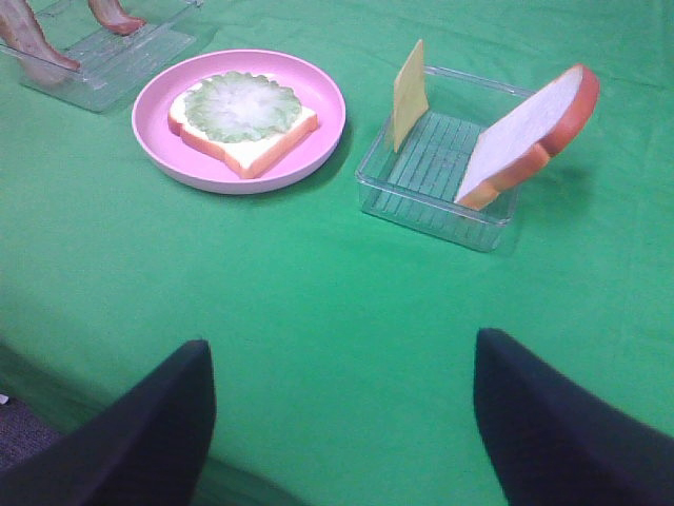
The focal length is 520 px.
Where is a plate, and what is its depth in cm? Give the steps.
Position in the image: (187, 166)
Opposite edges: (132, 121), (344, 121)
Apparent size = 344 - 132 = 212 px
Real size: about 20.1 cm
Distance = focal length * real size / apparent size = 520 * 20.1 / 212 = 49.3 cm
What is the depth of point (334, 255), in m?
0.44
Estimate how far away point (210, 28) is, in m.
0.67
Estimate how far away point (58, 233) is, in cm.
44.4
